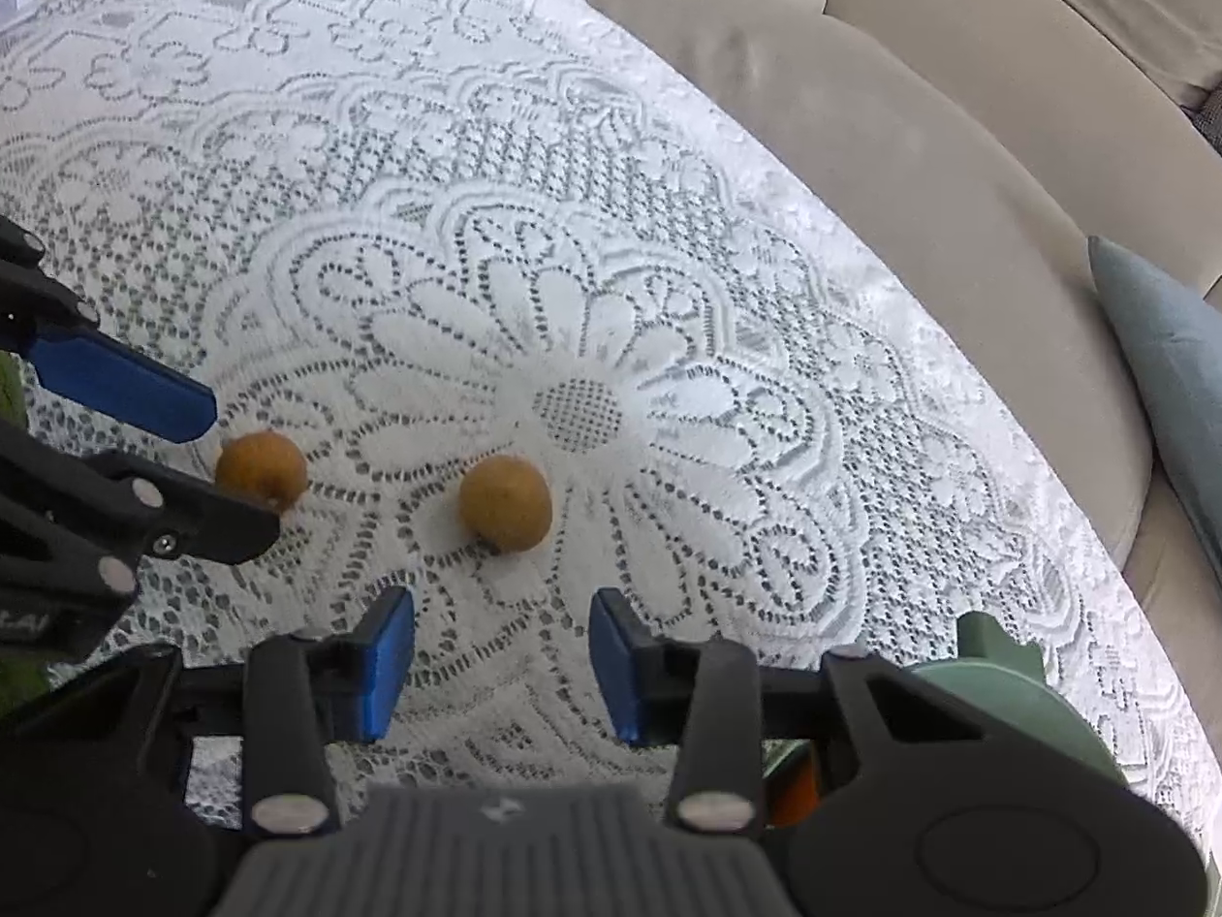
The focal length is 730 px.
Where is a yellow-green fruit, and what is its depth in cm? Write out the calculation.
Location: (502, 503)
Edges: (505, 456), (505, 551)
Span in the image = 551 - 456 = 95 px
Actual span ~ 2.7 cm
Depth = focal length * actual span / span in the image = 730 * 2.7 / 95 = 20.7 cm
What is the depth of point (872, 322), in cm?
36.0
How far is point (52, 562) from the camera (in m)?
0.09
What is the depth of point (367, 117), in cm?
31.5
